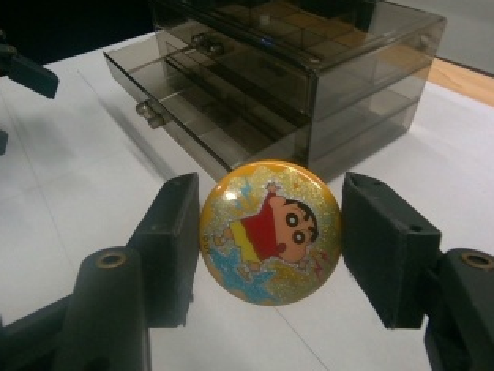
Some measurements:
Query: Width of the round cartoon badge greater than 19 mm?
Result: yes
Query: please estimate depth for the round cartoon badge
Use mm.
Result: 88
